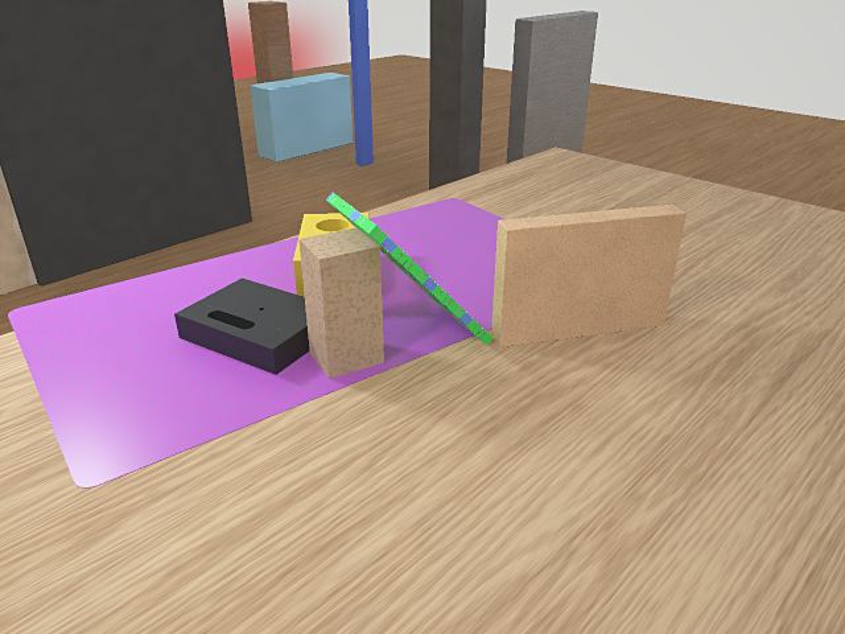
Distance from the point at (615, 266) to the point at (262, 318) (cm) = 36.5
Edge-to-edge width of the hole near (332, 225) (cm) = 4.1
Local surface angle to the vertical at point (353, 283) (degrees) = 0
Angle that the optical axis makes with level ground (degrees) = 29
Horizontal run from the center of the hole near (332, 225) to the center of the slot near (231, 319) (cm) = 20.0
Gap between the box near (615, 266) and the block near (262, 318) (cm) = 16.5
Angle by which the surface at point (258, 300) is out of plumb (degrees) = 90
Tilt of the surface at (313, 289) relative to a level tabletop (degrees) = 90
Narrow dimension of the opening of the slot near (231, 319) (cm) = 1.7
